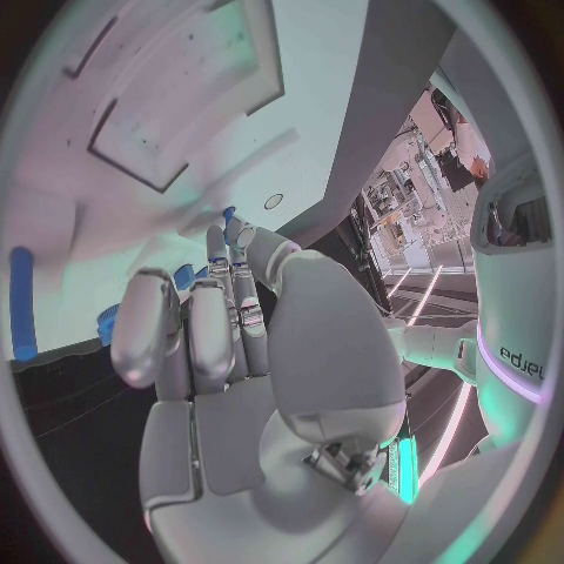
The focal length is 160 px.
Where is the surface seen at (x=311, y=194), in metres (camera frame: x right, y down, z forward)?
(0.051, -0.101, 0.215)

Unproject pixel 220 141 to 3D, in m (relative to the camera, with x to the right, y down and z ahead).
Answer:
(-0.031, -0.061, 0.071)

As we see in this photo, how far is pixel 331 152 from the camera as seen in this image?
145mm

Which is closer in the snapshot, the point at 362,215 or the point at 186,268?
the point at 186,268

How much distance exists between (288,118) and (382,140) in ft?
0.619

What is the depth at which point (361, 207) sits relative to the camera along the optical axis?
0.582 metres

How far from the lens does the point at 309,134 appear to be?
0.106 metres

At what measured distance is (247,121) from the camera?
0.229ft

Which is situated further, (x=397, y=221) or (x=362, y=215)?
(x=397, y=221)

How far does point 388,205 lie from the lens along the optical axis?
287.6 cm

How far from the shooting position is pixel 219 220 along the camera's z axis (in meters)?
0.136

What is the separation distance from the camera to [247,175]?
108 millimetres

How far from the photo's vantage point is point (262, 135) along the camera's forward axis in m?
0.085

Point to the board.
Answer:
(141, 106)

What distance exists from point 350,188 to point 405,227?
3.820 metres

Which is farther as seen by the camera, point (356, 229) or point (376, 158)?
point (356, 229)

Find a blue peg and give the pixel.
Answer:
(21, 303)

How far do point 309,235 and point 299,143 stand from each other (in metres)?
0.385

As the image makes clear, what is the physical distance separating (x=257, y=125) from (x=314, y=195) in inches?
6.59
